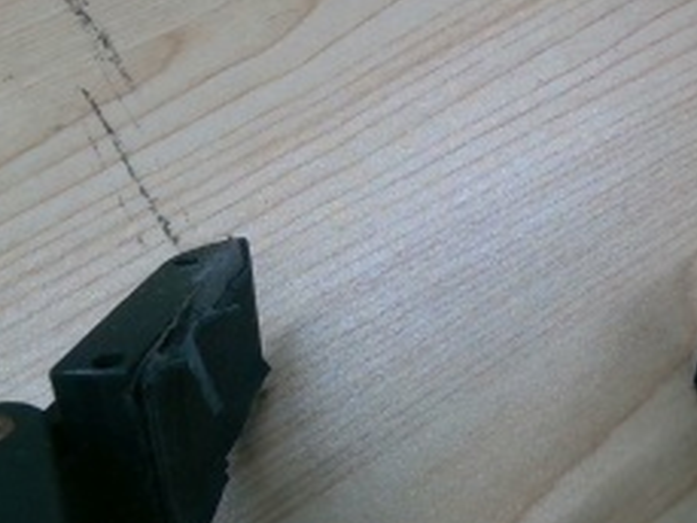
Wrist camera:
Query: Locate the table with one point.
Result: (482, 120)
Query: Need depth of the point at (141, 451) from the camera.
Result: roughly 67 mm
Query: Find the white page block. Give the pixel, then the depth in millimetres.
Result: I'd need a view that shows the white page block, and this one doesn't.
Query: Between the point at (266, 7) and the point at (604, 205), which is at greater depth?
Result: the point at (266, 7)
